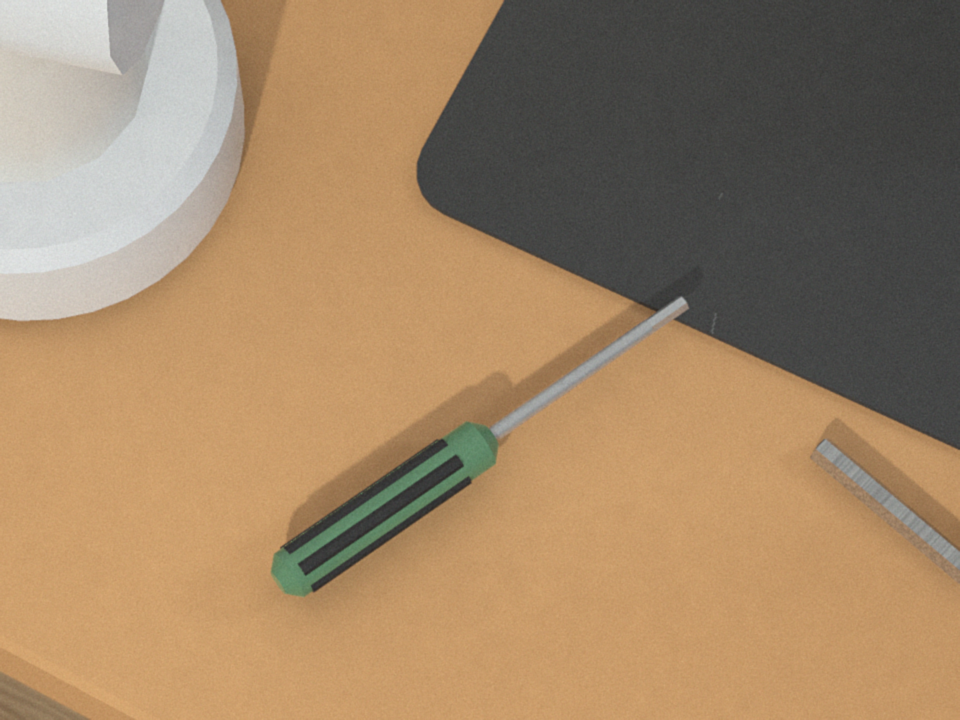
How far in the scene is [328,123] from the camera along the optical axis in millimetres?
843

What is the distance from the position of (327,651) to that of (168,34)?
0.141 metres

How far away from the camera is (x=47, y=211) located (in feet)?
2.613

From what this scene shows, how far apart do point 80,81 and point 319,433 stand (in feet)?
0.333

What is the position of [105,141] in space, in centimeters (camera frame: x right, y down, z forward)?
(-8.2, -4.8, 79.8)

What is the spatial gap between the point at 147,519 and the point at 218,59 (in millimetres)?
103

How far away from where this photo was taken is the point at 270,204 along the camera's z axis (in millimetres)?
835

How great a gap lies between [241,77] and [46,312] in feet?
0.246

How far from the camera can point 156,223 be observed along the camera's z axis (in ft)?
2.623

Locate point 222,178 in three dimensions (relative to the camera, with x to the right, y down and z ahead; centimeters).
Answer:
(-5.8, -4.1, 81.9)

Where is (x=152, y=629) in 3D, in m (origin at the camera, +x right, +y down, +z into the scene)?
(-0.071, 0.059, 0.798)

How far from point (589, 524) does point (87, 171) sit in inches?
5.30

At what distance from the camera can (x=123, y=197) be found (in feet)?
2.617

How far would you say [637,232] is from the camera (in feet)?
2.724

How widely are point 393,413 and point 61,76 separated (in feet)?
0.371

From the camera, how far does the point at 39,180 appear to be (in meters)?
0.799

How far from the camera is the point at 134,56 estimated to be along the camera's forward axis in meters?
0.729

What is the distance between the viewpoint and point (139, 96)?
80.5cm
